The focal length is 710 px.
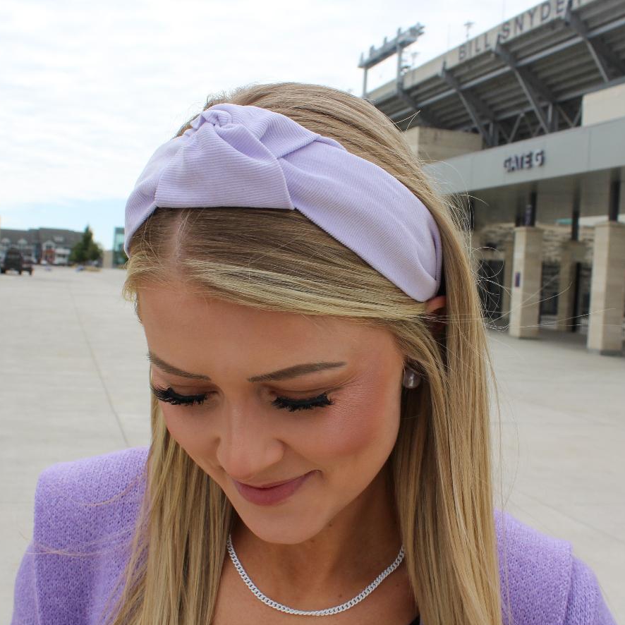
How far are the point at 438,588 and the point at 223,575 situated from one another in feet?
1.47

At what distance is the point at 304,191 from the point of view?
1.07 metres

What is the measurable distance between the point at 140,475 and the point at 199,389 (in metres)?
0.54

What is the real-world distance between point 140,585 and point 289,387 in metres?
0.67

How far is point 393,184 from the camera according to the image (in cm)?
118

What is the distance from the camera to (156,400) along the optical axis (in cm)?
150

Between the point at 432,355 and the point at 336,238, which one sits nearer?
the point at 336,238

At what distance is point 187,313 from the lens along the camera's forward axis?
1099 mm

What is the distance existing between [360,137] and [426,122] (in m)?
40.5

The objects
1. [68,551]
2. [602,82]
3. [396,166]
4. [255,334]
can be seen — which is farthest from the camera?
[602,82]

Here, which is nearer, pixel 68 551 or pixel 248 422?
pixel 248 422

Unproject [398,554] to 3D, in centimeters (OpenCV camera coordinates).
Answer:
(18, 51, 149)

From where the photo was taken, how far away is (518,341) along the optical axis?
19.4m

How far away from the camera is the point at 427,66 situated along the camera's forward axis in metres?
36.1

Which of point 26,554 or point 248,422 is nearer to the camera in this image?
point 248,422

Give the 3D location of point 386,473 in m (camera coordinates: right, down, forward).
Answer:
(0.16, 0.35, 1.54)

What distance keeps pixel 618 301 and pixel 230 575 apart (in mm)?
17903

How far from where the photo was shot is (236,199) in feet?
3.50

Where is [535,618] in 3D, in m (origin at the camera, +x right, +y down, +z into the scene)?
(0.41, 0.56, 1.30)

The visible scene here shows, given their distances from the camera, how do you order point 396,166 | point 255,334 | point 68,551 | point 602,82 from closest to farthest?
point 255,334, point 396,166, point 68,551, point 602,82

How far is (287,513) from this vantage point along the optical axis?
1.16 metres

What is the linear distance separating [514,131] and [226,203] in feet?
119

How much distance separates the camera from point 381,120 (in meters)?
1.33
